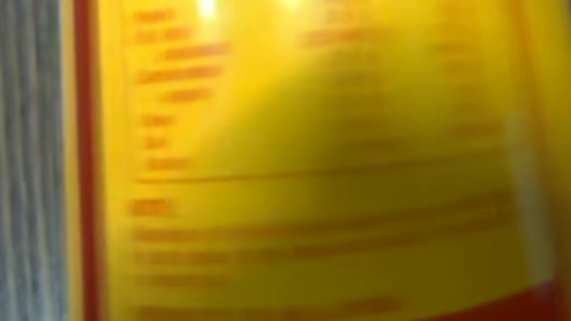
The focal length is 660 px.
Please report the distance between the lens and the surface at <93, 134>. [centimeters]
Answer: 6.0 centimeters.
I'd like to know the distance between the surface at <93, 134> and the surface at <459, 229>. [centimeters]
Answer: Around 3.2 centimeters.
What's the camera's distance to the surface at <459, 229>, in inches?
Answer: I'd say 2.1 inches.
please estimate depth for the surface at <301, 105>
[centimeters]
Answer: 5.2 centimeters.
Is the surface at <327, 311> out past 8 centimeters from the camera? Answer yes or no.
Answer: No.
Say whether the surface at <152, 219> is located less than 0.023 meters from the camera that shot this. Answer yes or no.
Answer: No.
